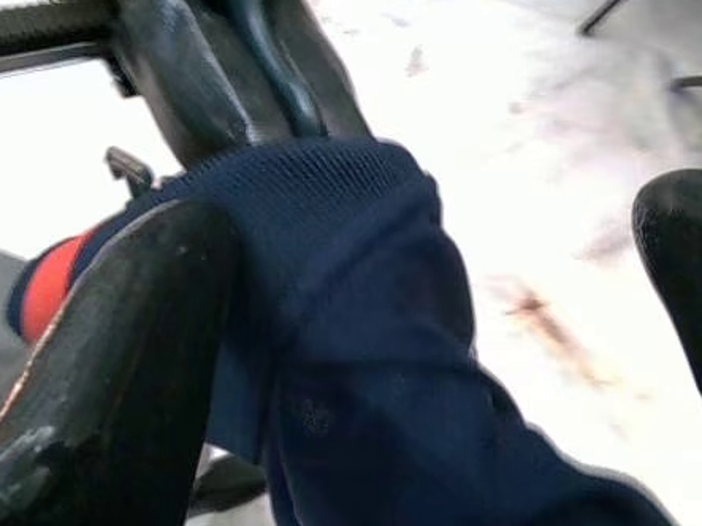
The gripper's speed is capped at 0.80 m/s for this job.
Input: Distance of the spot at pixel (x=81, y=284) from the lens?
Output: About 7.4 cm
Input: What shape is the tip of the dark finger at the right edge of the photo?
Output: Its tip is rounded.
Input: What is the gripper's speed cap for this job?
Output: 0.80 m/s
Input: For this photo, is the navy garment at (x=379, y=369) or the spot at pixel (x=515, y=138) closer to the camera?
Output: The navy garment at (x=379, y=369)
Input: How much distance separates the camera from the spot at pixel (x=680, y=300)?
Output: About 8.9 cm
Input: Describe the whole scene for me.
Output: A bunched-up piece of dark blue fabric with a bit of red fills much of the view, with black gripper fingers at the left and right edges. Shiny dark shapes sit above the fabric, and the surface behind is very bright and washed out with some brownish marks.
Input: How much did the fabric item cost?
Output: The photo can't show what the fabric item cost, so I can't tell.
